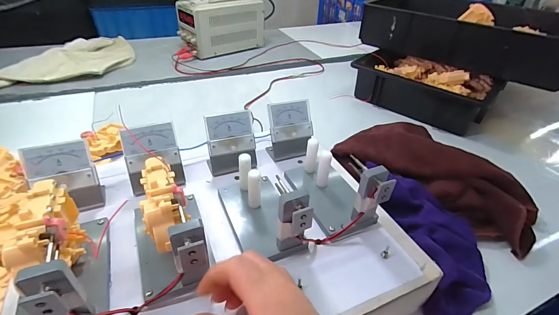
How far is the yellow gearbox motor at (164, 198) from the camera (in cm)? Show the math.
Edge pixels: (147, 158), (171, 250)
Real size ≈ 8.9 cm
Size in the image = √((171 - 147)² + (250 - 158)²) = 95 px
Focal length ≈ 300 px
Depth = focal length · real size / size in the image = 300 · 8.9 / 95 = 28.1 cm
